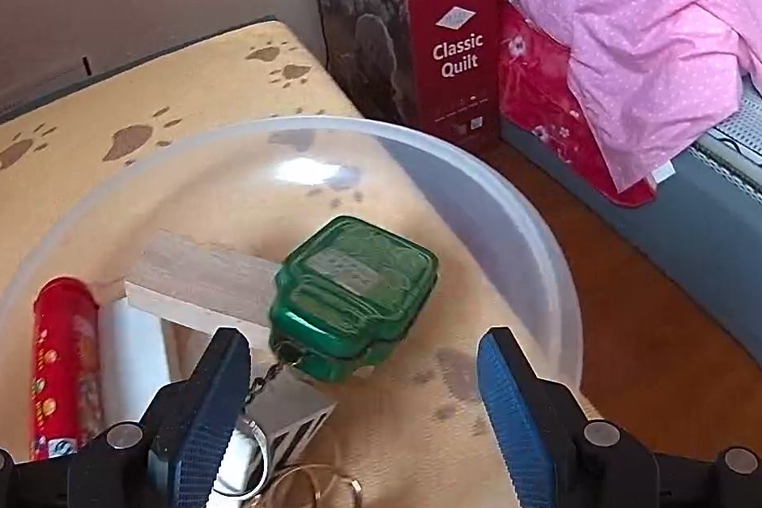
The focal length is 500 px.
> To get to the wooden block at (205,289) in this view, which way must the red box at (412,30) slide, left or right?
left
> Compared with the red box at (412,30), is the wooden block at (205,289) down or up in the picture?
down
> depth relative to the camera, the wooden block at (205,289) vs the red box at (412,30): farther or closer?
closer
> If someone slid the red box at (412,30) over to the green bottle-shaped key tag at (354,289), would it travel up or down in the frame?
down
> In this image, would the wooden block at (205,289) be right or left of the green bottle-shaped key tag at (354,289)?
left
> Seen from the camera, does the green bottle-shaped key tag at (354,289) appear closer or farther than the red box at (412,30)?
closer
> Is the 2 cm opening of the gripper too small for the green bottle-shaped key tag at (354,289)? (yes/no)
yes
